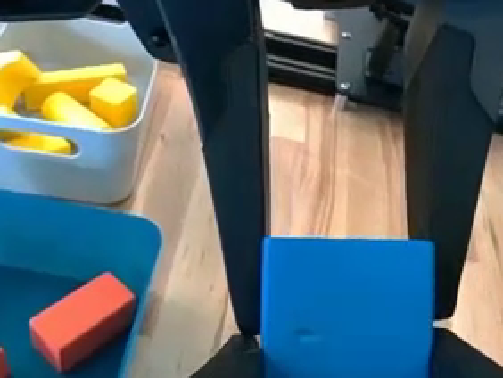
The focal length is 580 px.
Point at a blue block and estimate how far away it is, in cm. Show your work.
Position in the image: (346, 286)
Edge pixels: (263, 325), (433, 329)
Span in pixels = √((433 - 263)² + (329 - 325)²) = 170 px
True span ≈ 2.8 cm
Distance = focal length × true span / span in pixels = 580 × 2.8 / 170 = 9.6 cm
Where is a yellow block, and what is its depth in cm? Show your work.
Position in the image: (74, 81)
Edge pixels: (24, 94), (125, 74)
Span in pixels = √((125 - 24)² + (94 - 74)²) = 103 px
True span ≈ 8.6 cm
Distance = focal length × true span / span in pixels = 580 × 8.6 / 103 = 48.4 cm
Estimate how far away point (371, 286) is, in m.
0.097
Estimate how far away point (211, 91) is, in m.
0.118
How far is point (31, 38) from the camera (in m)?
0.526
